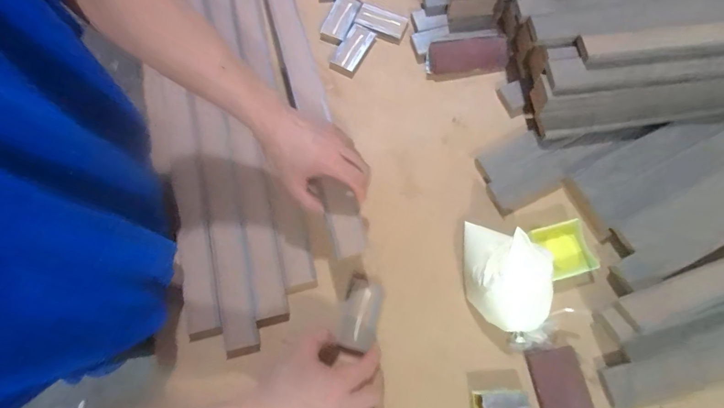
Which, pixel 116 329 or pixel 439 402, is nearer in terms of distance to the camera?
pixel 116 329

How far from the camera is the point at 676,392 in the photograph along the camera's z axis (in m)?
0.417

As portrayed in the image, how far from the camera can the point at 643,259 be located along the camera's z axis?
0.442m

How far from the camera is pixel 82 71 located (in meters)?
0.323

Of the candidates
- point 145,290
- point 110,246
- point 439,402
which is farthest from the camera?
point 439,402

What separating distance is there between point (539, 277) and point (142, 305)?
0.439 meters

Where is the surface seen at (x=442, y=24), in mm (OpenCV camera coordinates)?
(125, -277, 559)

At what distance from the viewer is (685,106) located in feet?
1.569

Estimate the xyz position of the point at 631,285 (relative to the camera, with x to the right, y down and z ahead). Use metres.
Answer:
(0.321, 0.097, 0.431)

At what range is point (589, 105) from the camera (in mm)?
475

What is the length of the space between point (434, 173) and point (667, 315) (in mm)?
321

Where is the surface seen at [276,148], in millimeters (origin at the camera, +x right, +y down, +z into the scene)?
(-96, -62, 405)

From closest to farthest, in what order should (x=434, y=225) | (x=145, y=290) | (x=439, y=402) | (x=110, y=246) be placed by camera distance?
(x=110, y=246) < (x=145, y=290) < (x=439, y=402) < (x=434, y=225)

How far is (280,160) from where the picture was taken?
0.411 m

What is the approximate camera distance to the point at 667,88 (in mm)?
466

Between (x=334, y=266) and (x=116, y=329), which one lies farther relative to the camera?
(x=334, y=266)

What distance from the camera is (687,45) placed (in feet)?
1.487

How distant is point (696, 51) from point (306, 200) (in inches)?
20.35

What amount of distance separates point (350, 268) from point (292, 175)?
140mm

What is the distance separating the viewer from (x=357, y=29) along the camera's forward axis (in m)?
0.566

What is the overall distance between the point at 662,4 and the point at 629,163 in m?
0.206

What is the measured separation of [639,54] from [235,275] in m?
0.579

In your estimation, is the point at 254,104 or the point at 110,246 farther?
the point at 254,104
